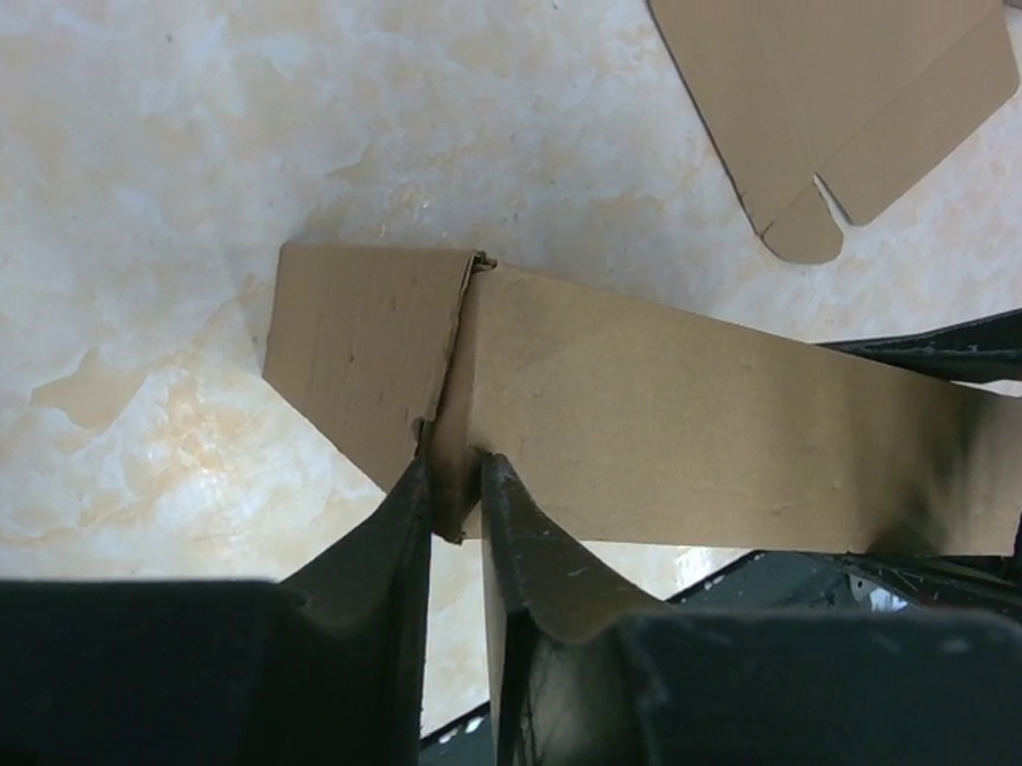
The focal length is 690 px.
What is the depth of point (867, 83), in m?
0.44
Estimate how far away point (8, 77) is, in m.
0.25
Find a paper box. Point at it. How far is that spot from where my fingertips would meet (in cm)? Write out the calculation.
Where the fingertips would meet: at (458, 472), depth ≈ 14.9 cm
Paper box: at (693, 431), depth ≈ 17.8 cm
Ahead = object depth - fingertip depth = 17.8 - 14.9 = 2.9 cm
Right of the fingertips ≈ 6.1 cm
Down from the fingertips ≈ -0.7 cm
Total distance = √(ahead² + right² + down²) = √(2.9² + 6.1² + (-0.7)²) = 6.8 cm
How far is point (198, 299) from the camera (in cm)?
29.3
